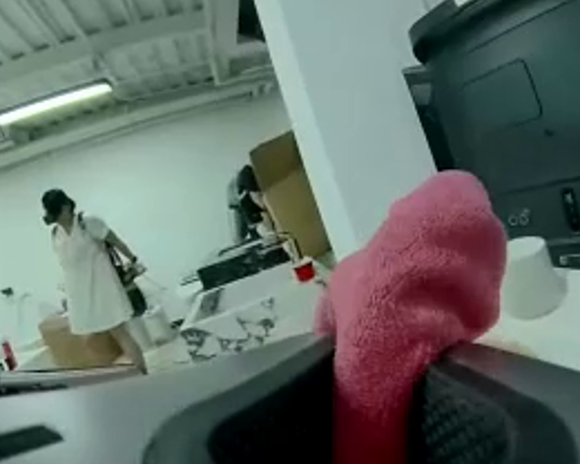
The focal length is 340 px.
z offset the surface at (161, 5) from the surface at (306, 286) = 1507 mm
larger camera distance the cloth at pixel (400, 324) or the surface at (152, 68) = the surface at (152, 68)
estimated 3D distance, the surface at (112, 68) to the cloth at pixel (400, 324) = 4009 mm
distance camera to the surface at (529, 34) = 460 mm
